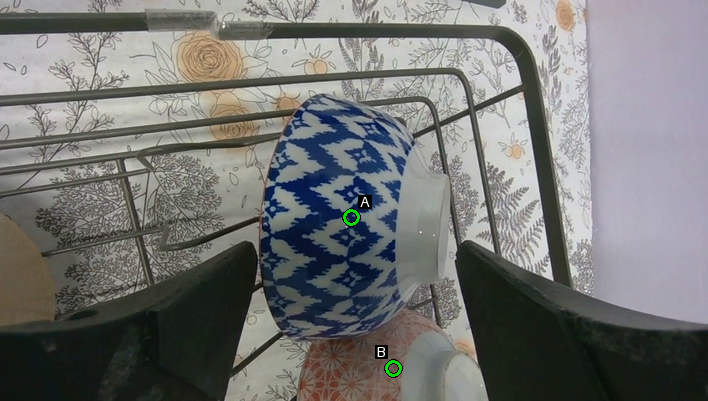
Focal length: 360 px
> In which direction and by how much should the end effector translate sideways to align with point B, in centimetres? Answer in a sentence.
My estimate is 1.7 centimetres right.
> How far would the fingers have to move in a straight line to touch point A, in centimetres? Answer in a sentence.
That's about 3.4 centimetres.
